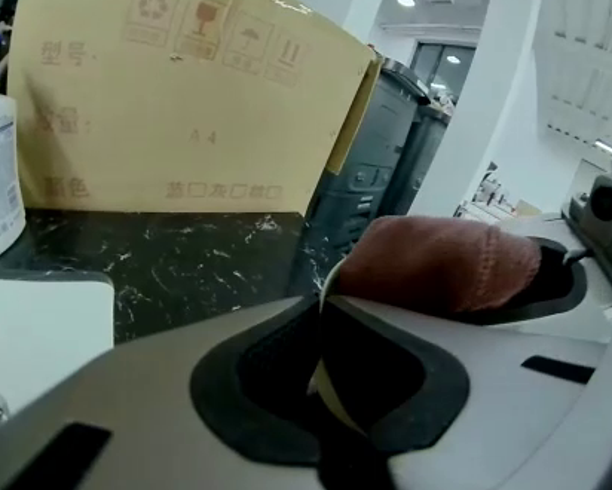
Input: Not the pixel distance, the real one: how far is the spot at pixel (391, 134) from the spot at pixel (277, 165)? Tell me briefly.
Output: Looks like 77.4 cm.
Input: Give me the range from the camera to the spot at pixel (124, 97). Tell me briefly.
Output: Depth: 18.2 cm.
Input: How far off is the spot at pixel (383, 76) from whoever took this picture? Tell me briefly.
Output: Roughly 66.9 cm from the viewpoint.
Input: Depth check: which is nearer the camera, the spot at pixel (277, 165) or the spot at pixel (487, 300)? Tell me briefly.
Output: The spot at pixel (487, 300), it seems.
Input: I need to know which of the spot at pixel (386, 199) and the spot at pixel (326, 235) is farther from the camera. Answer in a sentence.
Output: The spot at pixel (386, 199) is further.
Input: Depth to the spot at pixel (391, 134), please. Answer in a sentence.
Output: It's roughly 89.4 cm from the lens.
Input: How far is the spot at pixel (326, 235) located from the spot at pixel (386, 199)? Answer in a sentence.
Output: It's about 66.5 cm.
